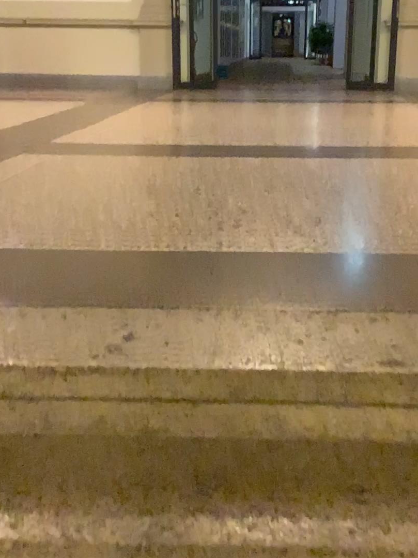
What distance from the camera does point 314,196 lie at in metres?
3.10

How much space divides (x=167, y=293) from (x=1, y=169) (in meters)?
2.05

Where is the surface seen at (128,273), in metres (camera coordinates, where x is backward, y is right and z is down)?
(-2.17, -0.21, -0.01)

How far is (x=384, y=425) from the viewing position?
1570 mm

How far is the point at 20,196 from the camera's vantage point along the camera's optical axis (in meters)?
3.17

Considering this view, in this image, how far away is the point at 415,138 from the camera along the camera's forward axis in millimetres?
4514

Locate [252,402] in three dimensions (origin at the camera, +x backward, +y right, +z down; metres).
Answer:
(-1.57, 0.08, 0.23)

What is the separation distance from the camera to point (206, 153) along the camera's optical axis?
13.3ft

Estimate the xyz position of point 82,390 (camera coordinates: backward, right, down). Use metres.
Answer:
(-1.59, -0.24, 0.21)

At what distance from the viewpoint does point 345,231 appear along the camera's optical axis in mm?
2584

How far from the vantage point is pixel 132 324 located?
5.99 ft

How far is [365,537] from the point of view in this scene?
1286 millimetres

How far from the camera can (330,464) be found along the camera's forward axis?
60.2 inches

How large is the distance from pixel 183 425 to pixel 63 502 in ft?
0.94
